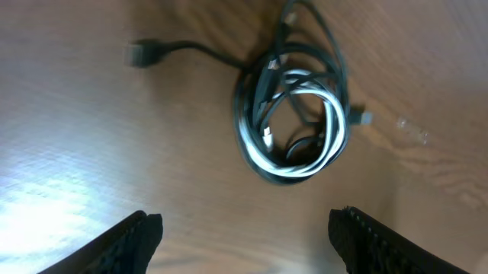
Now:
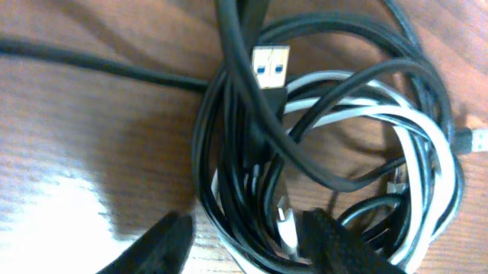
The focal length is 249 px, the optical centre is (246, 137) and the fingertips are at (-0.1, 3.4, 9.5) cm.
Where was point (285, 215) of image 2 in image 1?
[267, 134]
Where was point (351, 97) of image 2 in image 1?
[306, 84]
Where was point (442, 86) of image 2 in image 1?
[347, 90]
